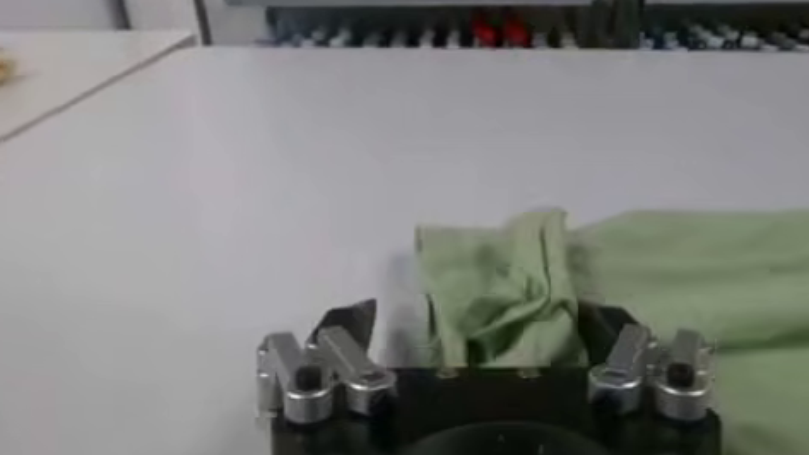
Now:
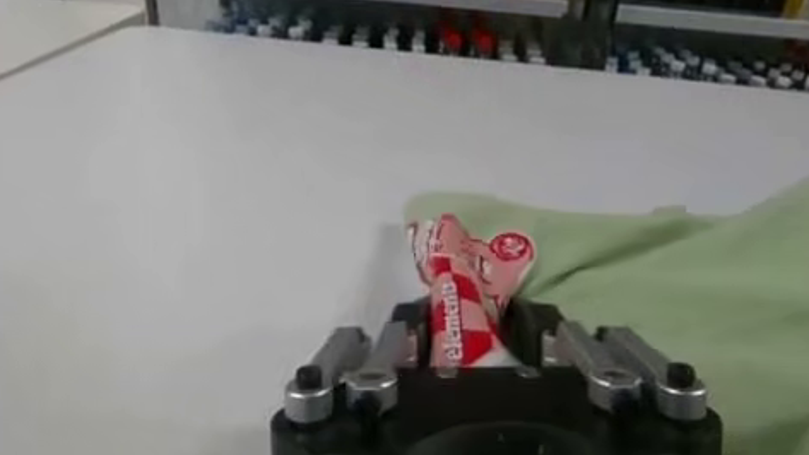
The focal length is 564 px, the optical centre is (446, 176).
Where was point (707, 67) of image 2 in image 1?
[747, 40]
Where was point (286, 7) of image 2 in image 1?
[327, 20]
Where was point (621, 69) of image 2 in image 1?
[656, 49]
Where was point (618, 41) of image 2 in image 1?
[653, 22]
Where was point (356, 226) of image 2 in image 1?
[365, 195]
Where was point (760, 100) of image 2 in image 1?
[764, 63]
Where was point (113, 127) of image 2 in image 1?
[167, 131]
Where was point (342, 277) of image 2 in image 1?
[350, 234]
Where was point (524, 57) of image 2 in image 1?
[558, 45]
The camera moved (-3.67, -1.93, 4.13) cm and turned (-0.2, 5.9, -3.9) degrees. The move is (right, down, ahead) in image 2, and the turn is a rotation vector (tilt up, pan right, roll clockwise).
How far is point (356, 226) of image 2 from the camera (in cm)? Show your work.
Match in image 1: (365, 195)
Lens distortion: small
Corrected for the turn = (365, 195) rotated by (0.2, -5.9, 3.9) degrees = (304, 186)
Shift in x = 304 - 356 = -52 px
Pixels from centre = 304 - 446 = -142 px
Depth = (focal length * move right - pixels from centre * move ahead) / shift = (564 * (-3.67) - (-142) * 4.13) / (-52) = (-2069.88 - (-586.46)) / (-52) = -1483.42 / (-52) = 28.5 cm
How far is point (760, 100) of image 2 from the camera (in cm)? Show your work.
Match in image 1: (764, 63)
Lens distortion: small
Corrected for the turn = (764, 63) rotated by (0.2, -5.9, 3.9) degrees = (698, 86)
Shift in x = 698 - 760 = -62 px
Pixels from centre = 698 - 446 = 252 px
Depth = (focal length * move right - pixels from centre * move ahead) / shift = (564 * (-3.67) - 252 * 4.13) / (-62) = (-2069.88 - 1040.76) / (-62) = -3110.64 / (-62) = 50.2 cm
